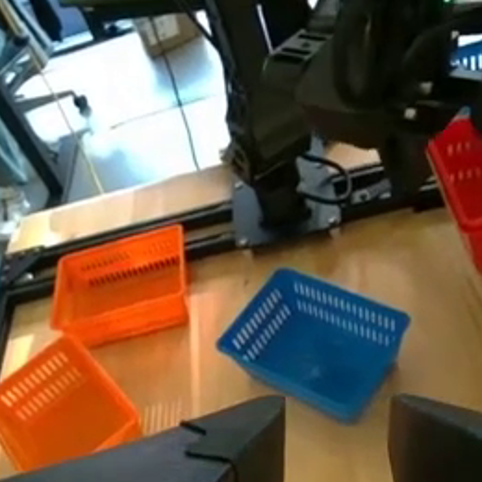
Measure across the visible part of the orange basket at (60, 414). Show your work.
Real span ≈ 12.4 cm
Edge pixels: (5, 447), (111, 380)
Span in pixels = √((111 - 5)² + (447 - 380)²) = 125 px
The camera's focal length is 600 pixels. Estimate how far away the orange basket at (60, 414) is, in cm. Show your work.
Depth = focal length · real span / span in pixels = 600 · 12.4 / 125 = 59.5 cm
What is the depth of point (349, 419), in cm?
54.8
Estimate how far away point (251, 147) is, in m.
0.63
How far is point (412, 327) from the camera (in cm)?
62.2
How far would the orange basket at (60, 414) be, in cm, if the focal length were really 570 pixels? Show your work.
Depth = focal length · real span / span in pixels = 570 · 12.4 / 125 = 56.5 cm
